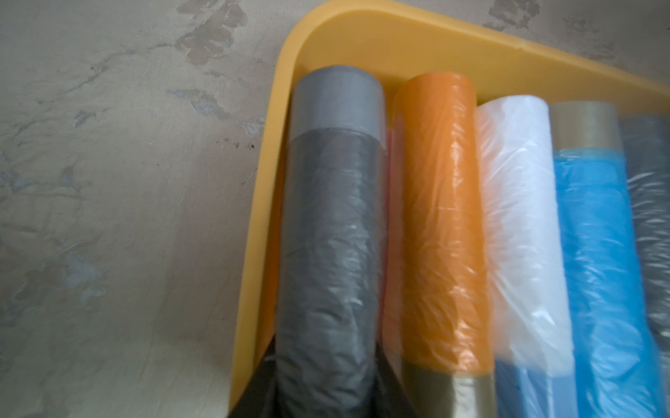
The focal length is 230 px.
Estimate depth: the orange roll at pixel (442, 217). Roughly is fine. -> About 100 mm.
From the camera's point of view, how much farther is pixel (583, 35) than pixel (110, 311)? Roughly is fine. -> About 124 mm.
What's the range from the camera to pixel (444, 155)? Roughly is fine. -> About 106 mm.
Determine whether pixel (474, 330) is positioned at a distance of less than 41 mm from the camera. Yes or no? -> No.
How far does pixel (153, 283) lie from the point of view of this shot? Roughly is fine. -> About 143 mm.
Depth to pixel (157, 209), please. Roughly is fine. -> About 150 mm.
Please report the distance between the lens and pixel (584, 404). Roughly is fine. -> About 104 mm.
